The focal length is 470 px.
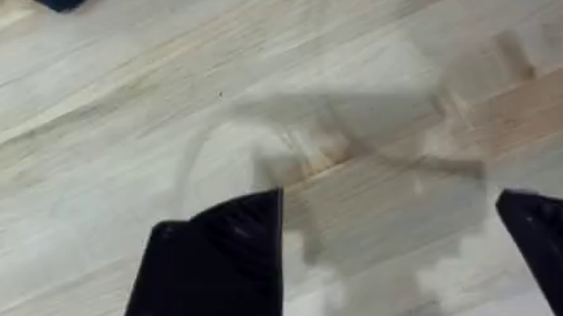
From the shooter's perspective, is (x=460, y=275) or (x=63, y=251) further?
(x=63, y=251)

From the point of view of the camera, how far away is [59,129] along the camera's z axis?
1.396ft

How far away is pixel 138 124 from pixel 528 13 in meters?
0.342

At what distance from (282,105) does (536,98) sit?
210 millimetres

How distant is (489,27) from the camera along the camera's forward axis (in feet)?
1.296

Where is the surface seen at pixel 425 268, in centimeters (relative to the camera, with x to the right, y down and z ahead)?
(12.2, 9.4, 39.8)

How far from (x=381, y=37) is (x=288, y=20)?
0.081 meters

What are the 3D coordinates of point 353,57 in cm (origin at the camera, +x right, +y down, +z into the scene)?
(6.1, -8.5, 40.4)

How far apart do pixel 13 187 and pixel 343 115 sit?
0.303 meters

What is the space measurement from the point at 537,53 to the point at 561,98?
4.1 cm

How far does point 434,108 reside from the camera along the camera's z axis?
0.398 metres

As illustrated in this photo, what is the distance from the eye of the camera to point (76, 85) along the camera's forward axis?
16.73 inches

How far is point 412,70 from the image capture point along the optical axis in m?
0.400

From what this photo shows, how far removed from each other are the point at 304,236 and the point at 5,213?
0.890 ft

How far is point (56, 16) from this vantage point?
16.84 inches

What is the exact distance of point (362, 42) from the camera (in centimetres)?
40.3

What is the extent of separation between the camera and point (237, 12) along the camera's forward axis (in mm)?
413

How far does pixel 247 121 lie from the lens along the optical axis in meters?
0.411

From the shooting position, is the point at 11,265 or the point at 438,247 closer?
the point at 438,247

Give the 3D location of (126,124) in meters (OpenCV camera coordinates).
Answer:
(-0.136, -0.030, 0.420)

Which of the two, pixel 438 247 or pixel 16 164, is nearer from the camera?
pixel 438 247
